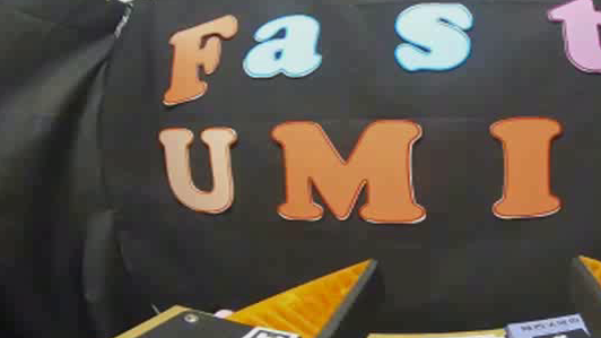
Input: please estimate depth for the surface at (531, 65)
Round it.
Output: 59 centimetres
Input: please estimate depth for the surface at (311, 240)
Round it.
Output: 75 centimetres
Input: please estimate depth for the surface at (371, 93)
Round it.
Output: 71 centimetres
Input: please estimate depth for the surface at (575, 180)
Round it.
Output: 56 centimetres
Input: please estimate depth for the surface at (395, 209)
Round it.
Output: 69 centimetres
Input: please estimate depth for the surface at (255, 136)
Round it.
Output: 79 centimetres
